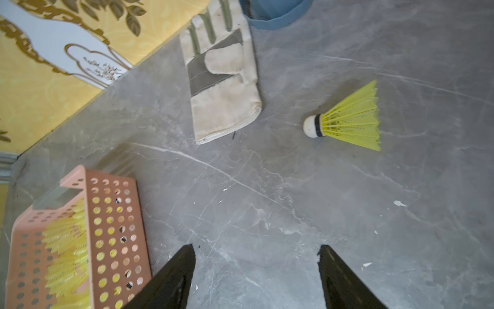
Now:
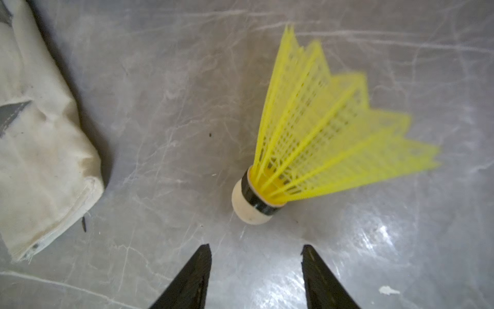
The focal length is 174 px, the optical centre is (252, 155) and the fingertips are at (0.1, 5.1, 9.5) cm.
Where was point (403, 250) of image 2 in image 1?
[412, 182]
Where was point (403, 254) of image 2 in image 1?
[411, 184]
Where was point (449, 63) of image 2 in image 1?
[451, 98]
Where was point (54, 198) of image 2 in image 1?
[228, 117]
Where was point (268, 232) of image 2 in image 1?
[336, 158]
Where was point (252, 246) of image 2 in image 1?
[324, 164]
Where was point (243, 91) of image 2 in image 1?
[342, 91]
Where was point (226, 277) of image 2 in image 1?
[305, 178]
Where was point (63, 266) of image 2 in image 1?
[212, 154]
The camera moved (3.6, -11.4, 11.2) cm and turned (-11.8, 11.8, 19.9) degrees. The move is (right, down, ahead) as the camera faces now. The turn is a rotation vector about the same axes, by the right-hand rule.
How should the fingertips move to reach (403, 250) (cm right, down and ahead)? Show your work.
Match in image 1: (412, 182)
Lens distortion: small
Corrected for the turn = (412, 182) rotated by (11.8, -11.8, -19.9) degrees = (352, 102)
Parallax in y = 102 - 250 = -148 px
Pixels from centre = 102 - 155 = -53 px
Depth = (focal length × move down - pixels from centre × move ahead) / parallax = (174 × (-11.4) - (-53) × 11.2) / (-148) = (-1983.6 - (-593.6)) / (-148) = -1390 / (-148) = 9.4 cm
Right of the camera ≈ 8.2 cm
Down from the camera ≈ 4.8 cm
From the fingertips = (right, down, depth) - fingertips = (8.2, 4.8, 9.4) - (0.1, 5.1, 9.5) = (8.1, -0.3, -0.1) cm
If I closed now, would that point be between the fingertips? no
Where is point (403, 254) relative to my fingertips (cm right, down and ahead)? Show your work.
Match in image 1: (411, 184)
Lens distortion: small
Corrected for the turn = (411, 184) rotated by (11.8, -11.8, -19.9) degrees = (352, 104)
Parallax in y = 104 - 254 = -150 px
Pixels from centre = 104 - 155 = -51 px
Depth = (focal length × move down - pixels from centre × move ahead) / parallax = (174 × (-11.4) - (-51) × 11.2) / (-150) = (-1983.6 - (-571.2)) / (-150) = -1412.4 / (-150) = 9.4 cm
Right of the camera ≈ 8.2 cm
Down from the camera ≈ 5.0 cm
From the fingertips = (right, down, depth) - fingertips = (8.2, 5.0, 9.4) - (0.1, 5.1, 9.5) = (8.1, -0.1, -0.1) cm
If I closed now, would that point be between the fingertips? no
